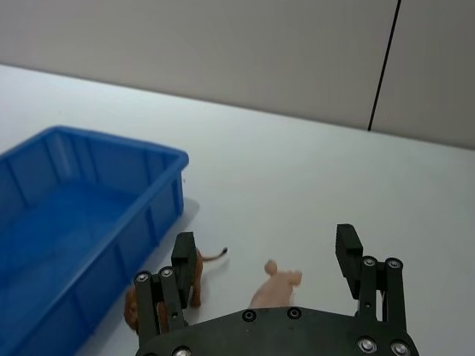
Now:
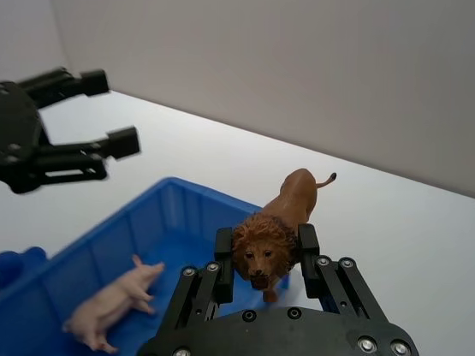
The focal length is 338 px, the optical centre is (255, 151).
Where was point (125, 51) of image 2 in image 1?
[12, 20]
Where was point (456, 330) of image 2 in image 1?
[329, 226]
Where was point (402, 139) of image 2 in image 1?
[293, 81]
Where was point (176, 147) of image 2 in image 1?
[76, 111]
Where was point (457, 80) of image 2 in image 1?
[329, 20]
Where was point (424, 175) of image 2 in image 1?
[316, 114]
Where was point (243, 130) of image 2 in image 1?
[148, 92]
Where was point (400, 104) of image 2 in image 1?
[286, 49]
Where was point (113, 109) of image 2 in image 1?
[5, 83]
